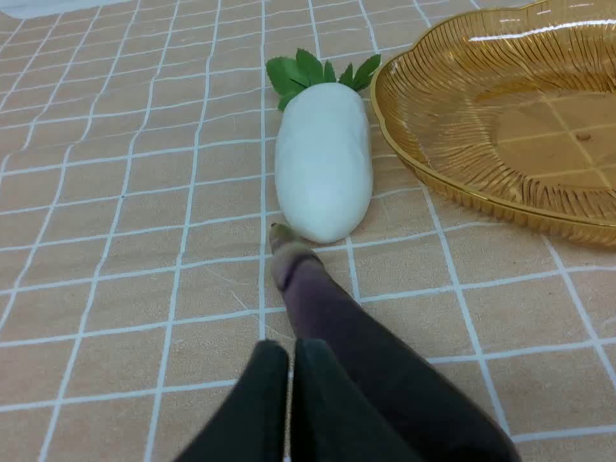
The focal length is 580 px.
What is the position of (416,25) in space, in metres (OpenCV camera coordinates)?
(0.094, -0.179, 0.514)

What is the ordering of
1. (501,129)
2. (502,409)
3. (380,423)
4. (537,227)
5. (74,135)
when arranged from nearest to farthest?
(380,423) → (502,409) → (537,227) → (501,129) → (74,135)

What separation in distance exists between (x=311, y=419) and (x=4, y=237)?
0.332 meters

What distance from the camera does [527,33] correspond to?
408mm

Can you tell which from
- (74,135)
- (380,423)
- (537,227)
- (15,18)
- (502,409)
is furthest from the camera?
(15,18)

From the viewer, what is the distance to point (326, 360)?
10.3 centimetres

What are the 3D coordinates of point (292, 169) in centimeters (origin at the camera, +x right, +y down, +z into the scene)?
(-0.8, -3.2, 30.2)

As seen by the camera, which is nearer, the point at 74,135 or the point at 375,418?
the point at 375,418

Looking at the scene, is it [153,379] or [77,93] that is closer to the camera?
[153,379]

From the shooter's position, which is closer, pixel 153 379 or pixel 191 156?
pixel 153 379

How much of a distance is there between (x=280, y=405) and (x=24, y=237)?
0.318m

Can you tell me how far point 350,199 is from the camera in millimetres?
303

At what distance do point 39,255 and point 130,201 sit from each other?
0.213 ft

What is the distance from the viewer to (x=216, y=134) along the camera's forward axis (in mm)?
418

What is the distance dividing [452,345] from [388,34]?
0.330 metres

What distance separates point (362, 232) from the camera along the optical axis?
1.054ft

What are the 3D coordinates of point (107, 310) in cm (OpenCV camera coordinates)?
(-10.6, 4.2, 30.3)

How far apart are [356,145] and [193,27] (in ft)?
1.091

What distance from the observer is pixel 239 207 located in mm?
352

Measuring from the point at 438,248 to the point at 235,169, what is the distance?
149mm

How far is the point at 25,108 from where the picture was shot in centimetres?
49.2

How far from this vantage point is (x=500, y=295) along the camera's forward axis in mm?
278

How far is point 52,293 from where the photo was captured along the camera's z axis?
31.6cm
